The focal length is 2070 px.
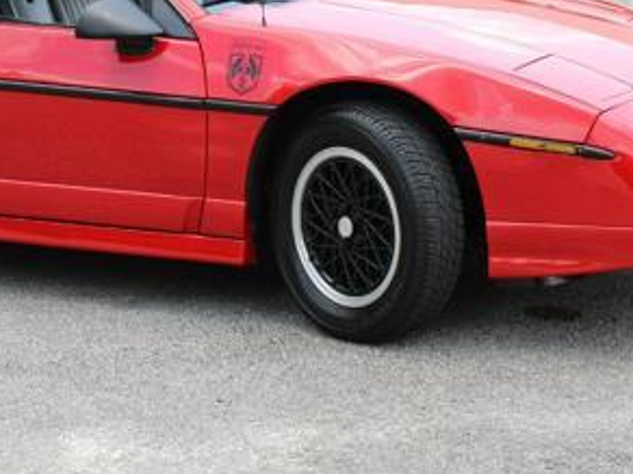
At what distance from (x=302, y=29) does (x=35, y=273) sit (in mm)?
1492

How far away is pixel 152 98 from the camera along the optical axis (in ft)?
21.1

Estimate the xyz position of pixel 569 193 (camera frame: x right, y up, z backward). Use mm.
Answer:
(721, 125, -5966)

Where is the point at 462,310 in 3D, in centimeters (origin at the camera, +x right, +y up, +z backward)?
(46, -23, -660)

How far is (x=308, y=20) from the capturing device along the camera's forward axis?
644 centimetres

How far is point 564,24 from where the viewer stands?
668 centimetres

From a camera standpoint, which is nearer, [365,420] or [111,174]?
[365,420]

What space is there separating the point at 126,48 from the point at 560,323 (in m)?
1.60

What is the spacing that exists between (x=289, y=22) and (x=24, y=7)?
105 cm

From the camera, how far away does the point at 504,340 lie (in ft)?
20.6

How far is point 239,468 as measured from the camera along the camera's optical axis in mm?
5242

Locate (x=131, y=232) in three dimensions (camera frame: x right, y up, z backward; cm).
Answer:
(-59, 1, -662)

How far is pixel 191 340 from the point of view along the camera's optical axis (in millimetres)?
6366

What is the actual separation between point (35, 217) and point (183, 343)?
0.78m

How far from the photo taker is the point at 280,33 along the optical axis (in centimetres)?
635

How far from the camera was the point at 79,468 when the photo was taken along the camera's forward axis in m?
5.26

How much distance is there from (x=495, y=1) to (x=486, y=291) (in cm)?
98

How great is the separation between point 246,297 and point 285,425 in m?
1.32

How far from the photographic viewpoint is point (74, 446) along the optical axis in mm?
5415
